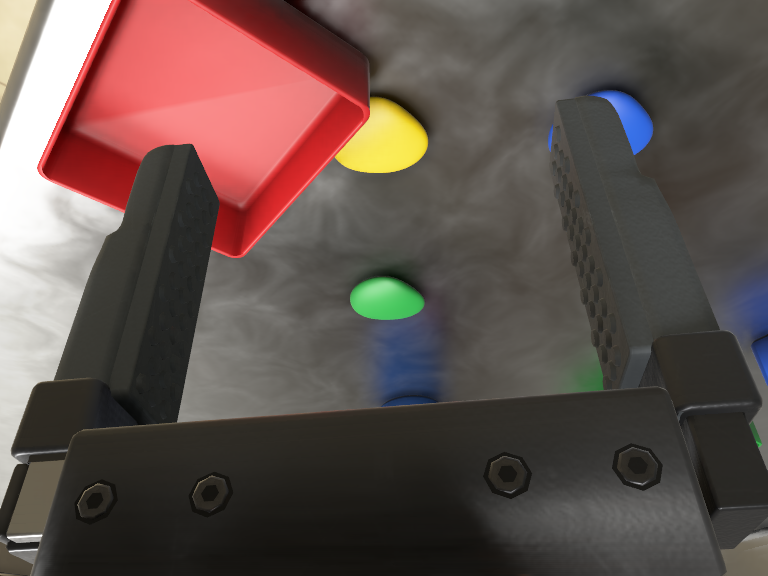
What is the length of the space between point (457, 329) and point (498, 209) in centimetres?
14.4

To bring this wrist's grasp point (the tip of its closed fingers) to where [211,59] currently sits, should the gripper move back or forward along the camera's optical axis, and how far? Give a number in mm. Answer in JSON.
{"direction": "forward", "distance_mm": 201}

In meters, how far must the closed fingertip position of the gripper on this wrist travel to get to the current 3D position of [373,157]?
0.246

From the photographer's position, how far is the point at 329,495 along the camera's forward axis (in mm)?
67

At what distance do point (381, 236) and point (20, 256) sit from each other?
0.843 feet

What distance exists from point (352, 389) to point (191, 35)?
0.380 m

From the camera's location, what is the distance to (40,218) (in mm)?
424

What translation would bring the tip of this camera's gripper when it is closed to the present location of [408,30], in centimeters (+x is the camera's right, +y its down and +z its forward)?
(1.4, -10.3, 19.5)

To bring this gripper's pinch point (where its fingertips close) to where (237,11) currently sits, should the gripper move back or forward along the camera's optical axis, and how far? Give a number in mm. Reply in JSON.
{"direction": "forward", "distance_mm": 148}

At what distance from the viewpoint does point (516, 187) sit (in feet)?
1.345

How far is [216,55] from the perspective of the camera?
0.327 meters

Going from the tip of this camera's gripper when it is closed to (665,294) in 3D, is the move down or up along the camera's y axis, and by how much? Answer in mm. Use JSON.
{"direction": "down", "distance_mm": 28}

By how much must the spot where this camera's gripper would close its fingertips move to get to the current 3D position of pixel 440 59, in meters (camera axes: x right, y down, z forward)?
(0.031, -0.093, 0.208)

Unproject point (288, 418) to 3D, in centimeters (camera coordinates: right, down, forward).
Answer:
(-1.1, 1.5, 7.3)

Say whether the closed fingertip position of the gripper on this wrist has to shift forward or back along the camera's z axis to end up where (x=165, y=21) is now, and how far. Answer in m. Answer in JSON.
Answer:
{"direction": "forward", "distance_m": 0.184}

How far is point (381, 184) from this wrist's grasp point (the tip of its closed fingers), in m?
0.281

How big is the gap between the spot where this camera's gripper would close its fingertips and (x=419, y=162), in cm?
27.0

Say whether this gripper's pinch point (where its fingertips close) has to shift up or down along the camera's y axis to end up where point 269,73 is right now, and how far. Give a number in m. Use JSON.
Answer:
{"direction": "up", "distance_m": 0.086}

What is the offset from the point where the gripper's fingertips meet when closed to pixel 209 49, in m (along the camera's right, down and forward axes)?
(-0.087, -0.094, 0.196)

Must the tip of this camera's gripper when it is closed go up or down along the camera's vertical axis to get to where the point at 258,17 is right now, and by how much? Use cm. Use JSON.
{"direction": "up", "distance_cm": 9.3}
